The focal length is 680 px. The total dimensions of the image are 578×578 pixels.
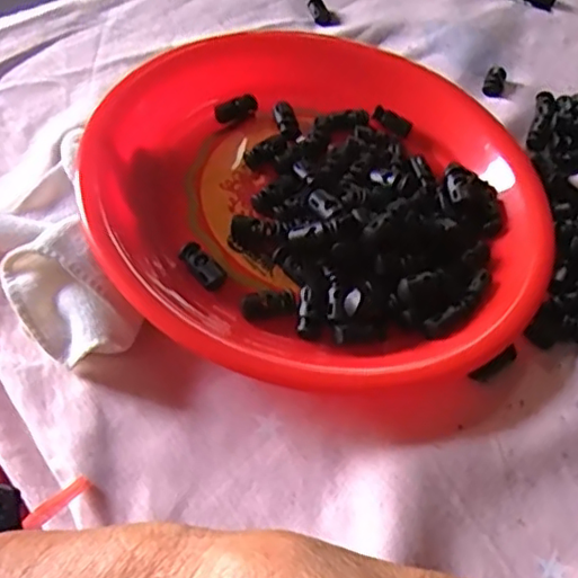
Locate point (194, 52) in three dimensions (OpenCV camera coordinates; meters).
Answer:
(-0.058, -0.146, 0.417)

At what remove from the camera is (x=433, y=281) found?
355 mm

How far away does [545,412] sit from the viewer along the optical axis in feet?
1.09

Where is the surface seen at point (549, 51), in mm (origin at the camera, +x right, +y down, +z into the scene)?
(202, -184, 521)

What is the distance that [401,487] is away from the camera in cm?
29.8

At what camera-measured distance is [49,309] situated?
32.5cm

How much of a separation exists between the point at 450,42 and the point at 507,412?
0.31 m

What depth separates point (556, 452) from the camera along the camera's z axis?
1.054ft

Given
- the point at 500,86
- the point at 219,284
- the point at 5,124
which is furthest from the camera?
the point at 500,86

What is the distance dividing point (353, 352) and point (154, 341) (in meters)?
0.10

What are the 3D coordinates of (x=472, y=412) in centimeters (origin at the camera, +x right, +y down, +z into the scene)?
(8.9, 6.0, 32.8)

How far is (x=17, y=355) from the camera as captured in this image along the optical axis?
0.34 m

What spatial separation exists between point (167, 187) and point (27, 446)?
0.504 feet

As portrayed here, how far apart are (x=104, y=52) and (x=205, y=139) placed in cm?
13.5

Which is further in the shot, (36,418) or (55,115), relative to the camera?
(55,115)

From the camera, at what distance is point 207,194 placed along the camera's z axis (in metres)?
0.38

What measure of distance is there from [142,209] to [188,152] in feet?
0.21

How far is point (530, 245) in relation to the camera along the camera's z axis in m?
0.38

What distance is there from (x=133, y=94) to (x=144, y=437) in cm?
20.0

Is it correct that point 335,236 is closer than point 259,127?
Yes

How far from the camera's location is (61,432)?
31.2 cm

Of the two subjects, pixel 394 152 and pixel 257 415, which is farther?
pixel 394 152

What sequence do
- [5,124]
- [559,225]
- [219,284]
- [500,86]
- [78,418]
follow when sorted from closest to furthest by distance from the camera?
[78,418] < [219,284] < [559,225] < [5,124] < [500,86]
